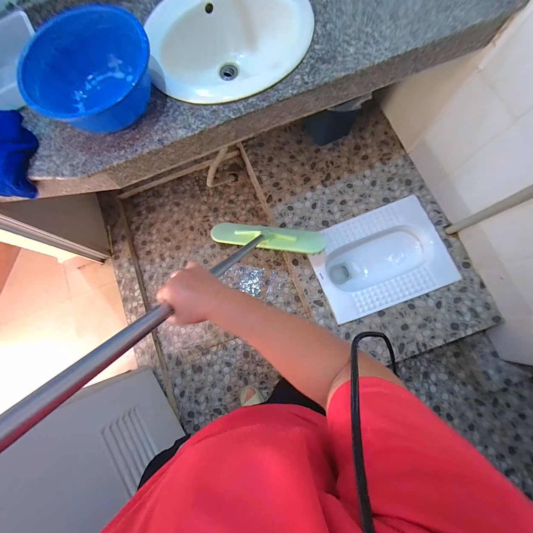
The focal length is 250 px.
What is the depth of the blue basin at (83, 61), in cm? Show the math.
Opposite edges: (16, 71), (149, 71)
Physical span ≈ 33.8 cm
Apparent span = 149 - 16 = 133 px
Distance = focal length · physical span / apparent span = 250 · 33.8 / 133 = 63.5 cm
